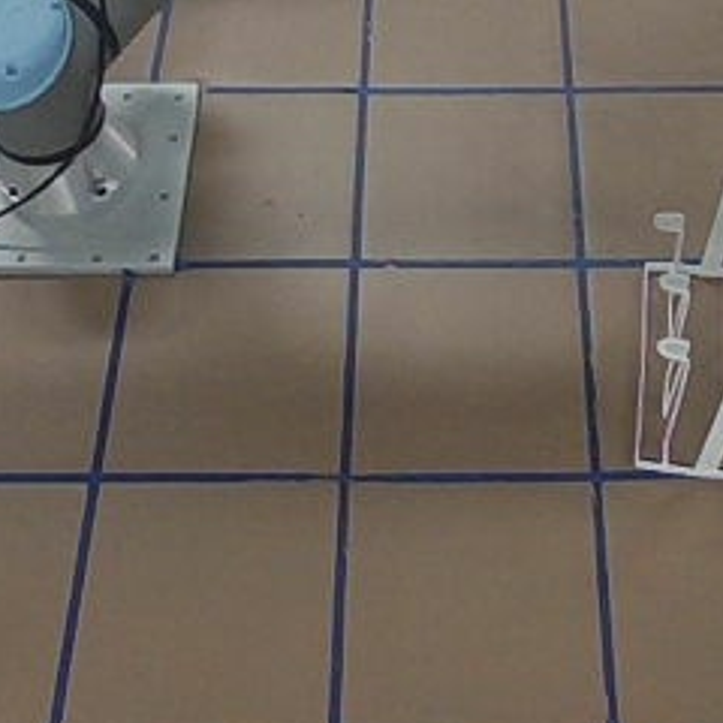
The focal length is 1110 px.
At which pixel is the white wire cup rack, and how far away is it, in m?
(703, 375), 1.112 m
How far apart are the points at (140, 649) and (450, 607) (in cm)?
27.7
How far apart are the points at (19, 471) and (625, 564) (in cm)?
58.0
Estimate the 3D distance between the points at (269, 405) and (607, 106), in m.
0.52
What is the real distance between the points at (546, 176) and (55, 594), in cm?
65.7
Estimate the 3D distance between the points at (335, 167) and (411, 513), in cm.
41.7
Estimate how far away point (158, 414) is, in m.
1.10
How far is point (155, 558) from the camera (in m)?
1.03
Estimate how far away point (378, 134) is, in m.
1.27
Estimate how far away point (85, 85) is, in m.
1.08
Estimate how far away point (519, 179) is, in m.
1.24
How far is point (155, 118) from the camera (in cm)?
126.5
